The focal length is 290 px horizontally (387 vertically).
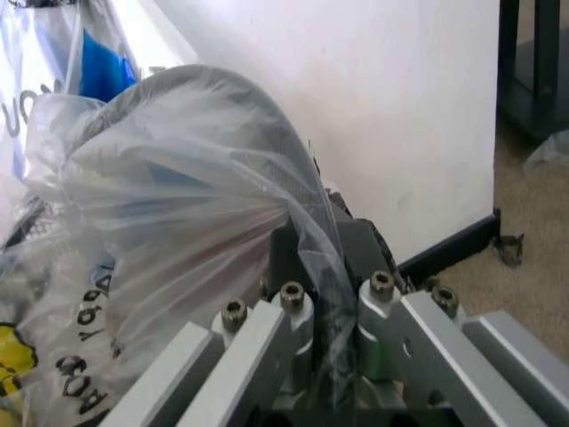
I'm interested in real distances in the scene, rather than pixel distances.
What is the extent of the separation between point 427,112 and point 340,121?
14.9cm

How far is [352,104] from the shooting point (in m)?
0.429

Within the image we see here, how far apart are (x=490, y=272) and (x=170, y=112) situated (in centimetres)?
61.5

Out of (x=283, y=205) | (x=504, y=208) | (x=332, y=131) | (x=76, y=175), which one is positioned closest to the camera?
(x=283, y=205)

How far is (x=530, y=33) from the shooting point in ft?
3.038

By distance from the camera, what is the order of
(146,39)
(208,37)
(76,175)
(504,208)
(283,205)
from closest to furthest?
(283,205) < (76,175) < (146,39) < (208,37) < (504,208)

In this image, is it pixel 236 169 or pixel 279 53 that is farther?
pixel 279 53

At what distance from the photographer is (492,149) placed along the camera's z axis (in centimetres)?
51.3

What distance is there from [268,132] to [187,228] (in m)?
0.051

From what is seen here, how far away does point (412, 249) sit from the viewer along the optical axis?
551 mm

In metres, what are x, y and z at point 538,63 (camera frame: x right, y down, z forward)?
(0.624, -0.276, 0.691)

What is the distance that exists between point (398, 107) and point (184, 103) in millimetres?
393

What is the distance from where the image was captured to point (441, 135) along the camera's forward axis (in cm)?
48.0

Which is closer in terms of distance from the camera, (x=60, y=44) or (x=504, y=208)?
(x=60, y=44)

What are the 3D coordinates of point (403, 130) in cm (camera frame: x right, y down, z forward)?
(19.6, -10.3, 46.1)

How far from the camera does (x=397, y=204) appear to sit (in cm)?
50.8

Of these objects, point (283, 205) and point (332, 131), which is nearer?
point (283, 205)

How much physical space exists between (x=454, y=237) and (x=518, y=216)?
0.167 metres

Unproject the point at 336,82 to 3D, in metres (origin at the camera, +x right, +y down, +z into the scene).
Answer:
(0.079, -0.143, 0.413)

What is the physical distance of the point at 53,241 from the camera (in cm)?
16.3

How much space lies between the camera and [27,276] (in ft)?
0.536

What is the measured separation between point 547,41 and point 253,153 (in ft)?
2.915

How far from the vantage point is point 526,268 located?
0.521 m
